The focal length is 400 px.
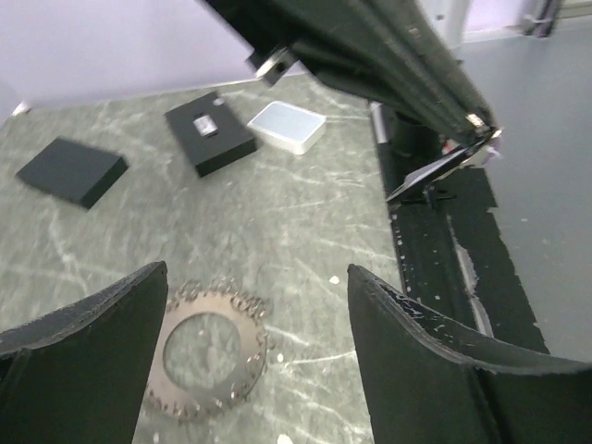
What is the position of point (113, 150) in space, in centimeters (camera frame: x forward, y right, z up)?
(65.9, -31.1, 12.2)

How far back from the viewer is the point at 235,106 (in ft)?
2.258

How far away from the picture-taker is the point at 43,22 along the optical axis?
69.0 centimetres

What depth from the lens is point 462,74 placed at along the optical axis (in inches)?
5.16

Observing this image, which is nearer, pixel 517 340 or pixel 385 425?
pixel 385 425

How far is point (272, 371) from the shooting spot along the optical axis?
0.403 meters

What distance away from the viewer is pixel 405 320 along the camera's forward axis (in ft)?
0.303

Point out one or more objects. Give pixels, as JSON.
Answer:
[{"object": "flat silver-grey toothed metal keyring", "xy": [204, 351]}]

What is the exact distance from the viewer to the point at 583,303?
0.407 m

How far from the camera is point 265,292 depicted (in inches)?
18.10

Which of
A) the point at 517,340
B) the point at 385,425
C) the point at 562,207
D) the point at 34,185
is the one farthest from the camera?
the point at 34,185

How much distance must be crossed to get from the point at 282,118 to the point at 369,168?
0.525ft

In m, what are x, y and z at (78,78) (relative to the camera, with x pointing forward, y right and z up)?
(0.779, -0.442, 0.292)

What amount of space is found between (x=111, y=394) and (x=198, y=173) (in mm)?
511

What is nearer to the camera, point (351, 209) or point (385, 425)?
point (385, 425)

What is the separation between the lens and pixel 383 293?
11.1cm

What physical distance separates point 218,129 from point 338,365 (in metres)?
0.394

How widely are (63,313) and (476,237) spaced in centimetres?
45.7
